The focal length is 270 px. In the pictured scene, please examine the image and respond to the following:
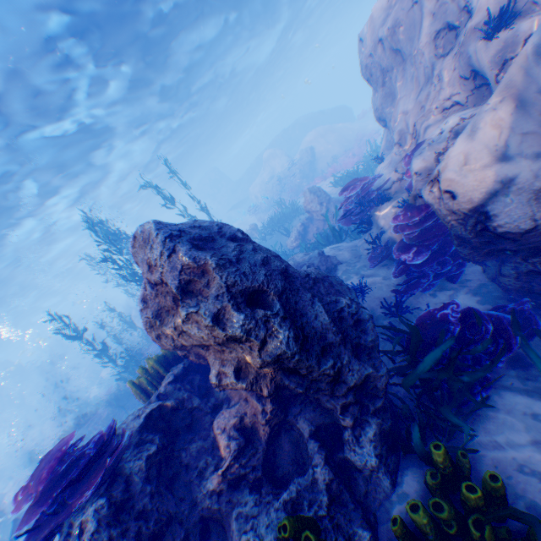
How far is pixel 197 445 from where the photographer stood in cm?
415

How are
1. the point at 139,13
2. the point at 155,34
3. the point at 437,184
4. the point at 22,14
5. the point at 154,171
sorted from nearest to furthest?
the point at 437,184, the point at 22,14, the point at 139,13, the point at 155,34, the point at 154,171

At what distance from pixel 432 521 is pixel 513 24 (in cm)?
763

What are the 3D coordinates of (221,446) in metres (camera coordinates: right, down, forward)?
(-0.70, 2.53, 3.88)

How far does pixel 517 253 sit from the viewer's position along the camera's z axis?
13.5 ft

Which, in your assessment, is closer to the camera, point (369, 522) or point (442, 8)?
point (369, 522)

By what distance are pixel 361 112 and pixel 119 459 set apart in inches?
1436

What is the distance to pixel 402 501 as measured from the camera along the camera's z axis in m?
3.08

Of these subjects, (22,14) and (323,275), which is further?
(22,14)

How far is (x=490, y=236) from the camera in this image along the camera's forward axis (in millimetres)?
4102

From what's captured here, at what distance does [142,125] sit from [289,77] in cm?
3600

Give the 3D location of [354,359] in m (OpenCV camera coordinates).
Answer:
(1.10, 1.17, 3.54)

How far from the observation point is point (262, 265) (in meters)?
3.84

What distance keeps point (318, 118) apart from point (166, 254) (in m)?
40.5

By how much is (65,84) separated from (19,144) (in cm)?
359

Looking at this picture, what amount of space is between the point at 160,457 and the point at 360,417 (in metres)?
2.84

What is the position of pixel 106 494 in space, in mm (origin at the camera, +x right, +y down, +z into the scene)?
(-2015, 2750, 3314)

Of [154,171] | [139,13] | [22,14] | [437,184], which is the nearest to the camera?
[437,184]

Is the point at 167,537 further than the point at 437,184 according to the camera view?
No

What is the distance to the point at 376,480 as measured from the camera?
3.26m

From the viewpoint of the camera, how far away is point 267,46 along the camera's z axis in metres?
26.6

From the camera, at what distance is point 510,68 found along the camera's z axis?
3.67 m

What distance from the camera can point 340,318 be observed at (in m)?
3.81
